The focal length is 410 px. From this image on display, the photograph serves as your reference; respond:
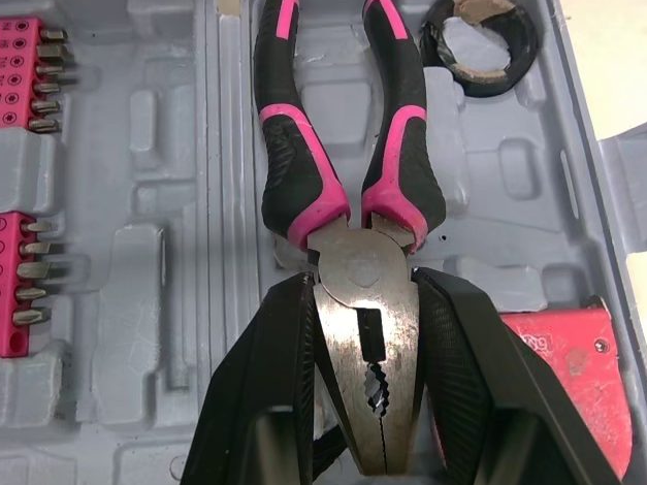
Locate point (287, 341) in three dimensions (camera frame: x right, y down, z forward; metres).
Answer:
(-0.006, 0.017, 0.068)

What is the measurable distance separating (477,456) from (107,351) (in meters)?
0.12

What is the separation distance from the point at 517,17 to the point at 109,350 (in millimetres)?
194

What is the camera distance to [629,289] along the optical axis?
127 mm

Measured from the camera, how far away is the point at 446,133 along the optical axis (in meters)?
0.15

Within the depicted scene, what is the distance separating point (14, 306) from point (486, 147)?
0.588 ft

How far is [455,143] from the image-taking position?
145 millimetres

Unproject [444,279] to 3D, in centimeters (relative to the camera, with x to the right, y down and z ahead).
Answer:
(2.5, 0.8, 8.4)

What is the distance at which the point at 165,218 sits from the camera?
153 mm

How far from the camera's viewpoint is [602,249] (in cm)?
13.5

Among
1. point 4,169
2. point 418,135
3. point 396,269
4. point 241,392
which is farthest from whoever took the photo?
point 4,169

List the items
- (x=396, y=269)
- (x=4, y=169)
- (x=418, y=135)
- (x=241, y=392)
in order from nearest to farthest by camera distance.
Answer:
(x=241, y=392), (x=396, y=269), (x=418, y=135), (x=4, y=169)

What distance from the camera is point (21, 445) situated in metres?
0.13

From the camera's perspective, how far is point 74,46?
0.545 ft

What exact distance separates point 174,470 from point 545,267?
0.14 metres

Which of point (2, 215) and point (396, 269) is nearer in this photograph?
point (396, 269)

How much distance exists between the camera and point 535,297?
13.1 centimetres

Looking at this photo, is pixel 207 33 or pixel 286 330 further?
pixel 207 33

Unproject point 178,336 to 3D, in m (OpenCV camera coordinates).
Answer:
(-0.050, 0.033, 0.139)

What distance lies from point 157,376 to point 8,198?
80 mm

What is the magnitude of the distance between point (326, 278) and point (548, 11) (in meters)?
0.14

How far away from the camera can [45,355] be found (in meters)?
0.13

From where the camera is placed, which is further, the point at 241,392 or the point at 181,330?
the point at 181,330
